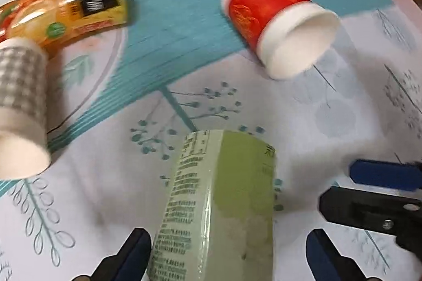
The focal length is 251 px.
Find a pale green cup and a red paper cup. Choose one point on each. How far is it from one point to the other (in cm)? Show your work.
Pale green cup: at (215, 249), depth ≈ 9.4 cm
Red paper cup: at (276, 22), depth ≈ 14.0 cm
Offset in the image plane ≈ 13.1 cm
Depth offset = 14.0 − 9.4 = 4.6 cm
Distance = √(offset in the image plane² + depth offset²) = √(13.1² + 4.6²) = 13.9 cm
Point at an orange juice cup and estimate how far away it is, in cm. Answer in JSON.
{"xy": [65, 9], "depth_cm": 12.8}
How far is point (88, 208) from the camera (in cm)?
14.7
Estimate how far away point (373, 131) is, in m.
0.20
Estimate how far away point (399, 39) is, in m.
0.25
